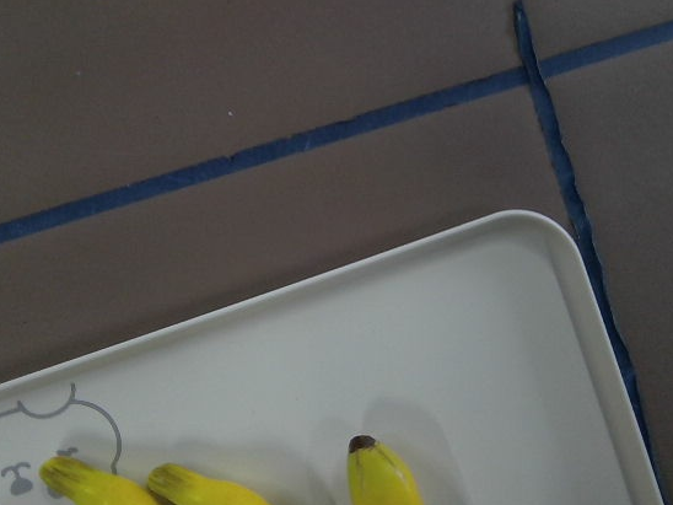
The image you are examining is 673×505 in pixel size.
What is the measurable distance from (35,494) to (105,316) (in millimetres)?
98

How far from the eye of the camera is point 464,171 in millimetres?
301

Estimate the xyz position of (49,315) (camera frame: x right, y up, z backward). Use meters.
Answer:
(-0.149, -0.033, -0.294)

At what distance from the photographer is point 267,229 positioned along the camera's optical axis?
11.73 inches

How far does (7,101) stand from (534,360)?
307 mm

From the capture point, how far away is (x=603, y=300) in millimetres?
300

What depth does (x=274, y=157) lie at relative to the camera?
300mm

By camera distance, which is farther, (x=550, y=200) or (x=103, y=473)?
(x=550, y=200)

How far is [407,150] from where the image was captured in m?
0.301

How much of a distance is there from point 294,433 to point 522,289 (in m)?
0.139

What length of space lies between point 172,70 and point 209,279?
0.367 ft

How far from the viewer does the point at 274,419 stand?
0.294 metres

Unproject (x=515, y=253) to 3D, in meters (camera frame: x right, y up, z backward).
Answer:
(0.092, -0.001, -0.298)

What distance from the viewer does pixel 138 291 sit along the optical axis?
0.295 meters

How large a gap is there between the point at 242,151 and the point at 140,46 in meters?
0.078

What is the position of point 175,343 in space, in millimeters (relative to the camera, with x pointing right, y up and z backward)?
(-83, -47, -293)

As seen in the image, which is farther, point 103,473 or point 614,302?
point 614,302

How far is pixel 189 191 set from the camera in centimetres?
29.8

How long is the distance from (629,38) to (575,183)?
0.083 m

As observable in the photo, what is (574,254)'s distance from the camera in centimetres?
28.7
